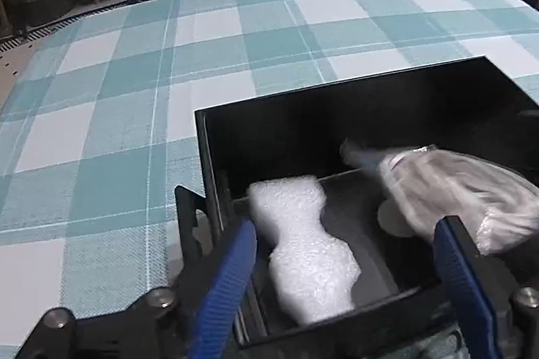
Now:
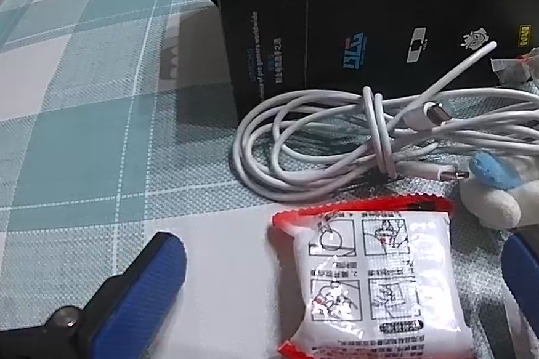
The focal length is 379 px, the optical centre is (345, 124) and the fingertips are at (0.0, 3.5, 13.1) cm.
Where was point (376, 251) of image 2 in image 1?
out of view
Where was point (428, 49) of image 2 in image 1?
[452, 312]
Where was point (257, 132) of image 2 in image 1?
out of view
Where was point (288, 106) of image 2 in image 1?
out of view
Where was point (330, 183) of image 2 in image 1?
out of view
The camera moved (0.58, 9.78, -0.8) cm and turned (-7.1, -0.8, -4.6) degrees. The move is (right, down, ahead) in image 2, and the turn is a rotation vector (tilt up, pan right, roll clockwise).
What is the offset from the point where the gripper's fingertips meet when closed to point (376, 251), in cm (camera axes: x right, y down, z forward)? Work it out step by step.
Same point in image 1: out of view, so can't triangulate
Estimated depth: about 10.9 cm
Right of the camera = (x - centre x) * depth / focal length = (376 - 345) * 10.9 / 379 = 0.9 cm
Down from the camera = (y - centre y) * depth / focal length = (251 - 124) * 10.9 / 379 = 3.7 cm
From the fingertips = (right, down, depth) - fingertips = (0.9, 3.7, 10.9) - (0.0, 3.5, 13.1) = (0.9, 0.2, -2.2) cm
Between the fingers? yes
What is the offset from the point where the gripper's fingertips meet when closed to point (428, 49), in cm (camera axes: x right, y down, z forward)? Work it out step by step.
Same point in image 1: (452, 312)
Lens distortion: too large to triangulate
Estimated depth: about 16.5 cm
Right of the camera: about 3.7 cm
Down from the camera: about -3.4 cm
From the fingertips = (right, down, depth) - fingertips = (3.7, -3.4, 16.5) - (0.0, 3.5, 13.1) = (3.7, -6.9, 3.4) cm
Between the fingers? no
